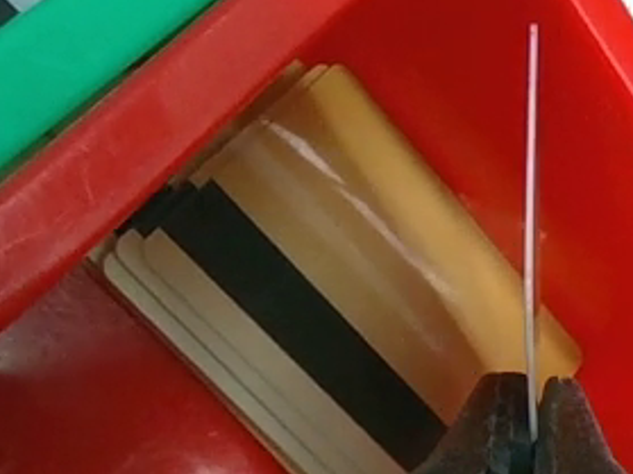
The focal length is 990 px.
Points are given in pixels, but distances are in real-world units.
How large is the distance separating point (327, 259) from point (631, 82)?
73mm

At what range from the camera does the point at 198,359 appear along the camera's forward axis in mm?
186

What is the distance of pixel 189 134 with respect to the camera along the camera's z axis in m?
0.114

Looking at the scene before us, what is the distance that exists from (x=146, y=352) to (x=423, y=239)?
0.056 m

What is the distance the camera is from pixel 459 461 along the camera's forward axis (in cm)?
10.3

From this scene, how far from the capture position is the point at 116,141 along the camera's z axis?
0.112 m

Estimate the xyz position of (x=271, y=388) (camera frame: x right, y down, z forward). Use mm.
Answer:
(-8, 28, 189)

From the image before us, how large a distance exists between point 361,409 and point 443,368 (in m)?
0.019

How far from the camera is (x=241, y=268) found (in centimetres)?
18.8

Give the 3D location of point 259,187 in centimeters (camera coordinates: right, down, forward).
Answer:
(-0.9, -0.9, 19.0)

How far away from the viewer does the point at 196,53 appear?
0.378ft

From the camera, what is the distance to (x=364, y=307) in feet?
0.646

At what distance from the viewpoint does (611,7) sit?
0.141m

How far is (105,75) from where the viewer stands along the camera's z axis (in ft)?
0.372

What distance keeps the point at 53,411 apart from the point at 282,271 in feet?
0.148

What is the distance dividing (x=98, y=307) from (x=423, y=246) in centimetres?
6.1

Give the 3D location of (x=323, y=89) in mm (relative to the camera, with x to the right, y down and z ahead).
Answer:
(2, -28, 193)

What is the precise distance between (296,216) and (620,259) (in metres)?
0.061
